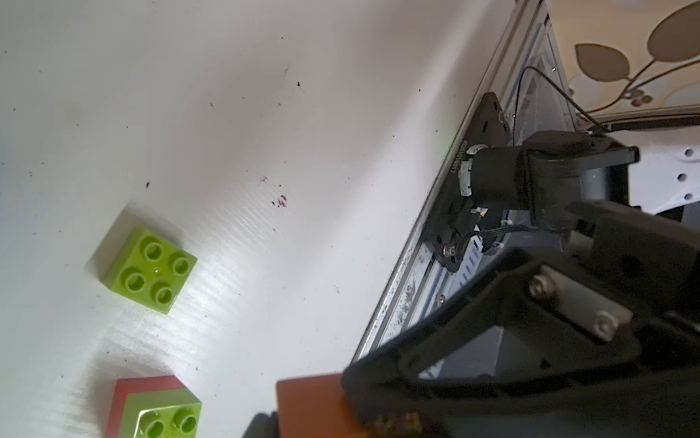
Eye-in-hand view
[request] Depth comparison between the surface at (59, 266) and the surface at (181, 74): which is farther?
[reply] the surface at (181, 74)
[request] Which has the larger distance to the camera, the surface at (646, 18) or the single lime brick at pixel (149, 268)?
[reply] the surface at (646, 18)
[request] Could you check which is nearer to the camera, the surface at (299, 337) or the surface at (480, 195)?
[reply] the surface at (299, 337)
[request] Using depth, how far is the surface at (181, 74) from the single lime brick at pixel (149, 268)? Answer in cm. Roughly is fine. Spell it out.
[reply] ten centimetres
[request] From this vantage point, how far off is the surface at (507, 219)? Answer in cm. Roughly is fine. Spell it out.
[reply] forty-five centimetres
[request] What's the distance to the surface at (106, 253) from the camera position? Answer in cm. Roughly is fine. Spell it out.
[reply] twenty centimetres
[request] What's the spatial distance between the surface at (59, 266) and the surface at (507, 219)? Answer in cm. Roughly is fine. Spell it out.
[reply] forty-one centimetres
